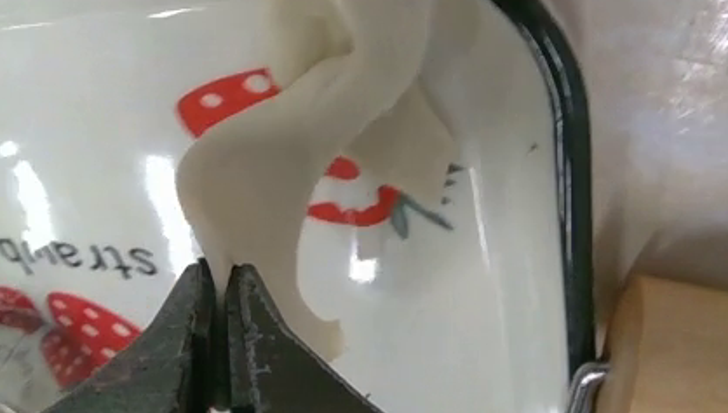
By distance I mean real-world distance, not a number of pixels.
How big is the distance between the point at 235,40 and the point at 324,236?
5.8 cm

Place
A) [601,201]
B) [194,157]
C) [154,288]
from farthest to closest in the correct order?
[154,288] > [601,201] > [194,157]

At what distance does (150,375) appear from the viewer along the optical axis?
0.09 m

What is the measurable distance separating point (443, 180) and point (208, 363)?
0.314 ft

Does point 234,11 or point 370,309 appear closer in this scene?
point 234,11

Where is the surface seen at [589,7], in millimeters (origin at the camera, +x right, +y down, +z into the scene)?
(41, -37, 145)

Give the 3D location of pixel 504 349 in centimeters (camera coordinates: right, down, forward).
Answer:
(3.6, 3.8, 21.0)

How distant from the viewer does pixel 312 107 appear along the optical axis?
15.3 centimetres

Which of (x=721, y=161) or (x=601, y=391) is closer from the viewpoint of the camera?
(x=721, y=161)

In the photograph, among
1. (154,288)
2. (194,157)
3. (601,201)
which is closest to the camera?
(194,157)

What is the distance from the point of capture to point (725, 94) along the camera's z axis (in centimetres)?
15.0

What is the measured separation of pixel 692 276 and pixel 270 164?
0.320 ft

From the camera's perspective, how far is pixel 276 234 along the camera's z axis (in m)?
0.15

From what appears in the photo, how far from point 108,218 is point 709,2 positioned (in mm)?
163

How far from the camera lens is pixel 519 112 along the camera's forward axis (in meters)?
0.16

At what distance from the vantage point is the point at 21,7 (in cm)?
17.7

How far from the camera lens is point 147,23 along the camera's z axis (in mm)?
171

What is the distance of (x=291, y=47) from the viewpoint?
0.518ft

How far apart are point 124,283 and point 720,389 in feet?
0.55

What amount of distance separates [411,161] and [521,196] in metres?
0.03

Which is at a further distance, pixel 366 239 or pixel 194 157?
pixel 366 239

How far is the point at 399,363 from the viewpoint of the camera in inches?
8.89

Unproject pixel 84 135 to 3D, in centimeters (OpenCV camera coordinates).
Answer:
(-7.7, -2.0, 19.9)
